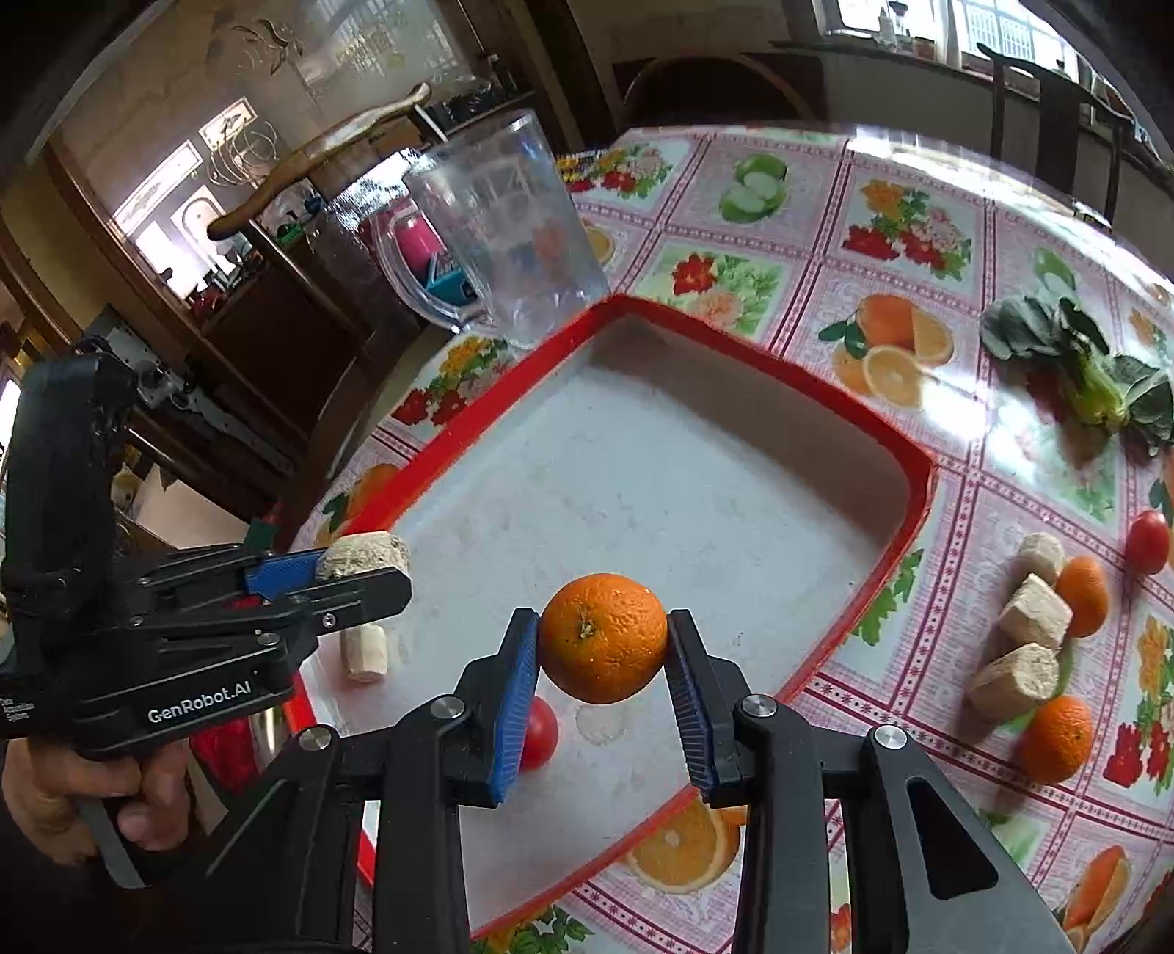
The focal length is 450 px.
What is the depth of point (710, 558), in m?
0.187
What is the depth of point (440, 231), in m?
0.202
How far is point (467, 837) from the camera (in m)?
0.155
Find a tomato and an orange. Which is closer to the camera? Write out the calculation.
Tomato: pixel (540, 743), depth ≈ 15.1 cm
Orange: pixel (605, 627), depth ≈ 10.4 cm
Depths: 10.4 < 15.1
Closer to the camera: orange
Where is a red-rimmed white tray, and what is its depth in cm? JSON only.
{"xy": [650, 448], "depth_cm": 22.2}
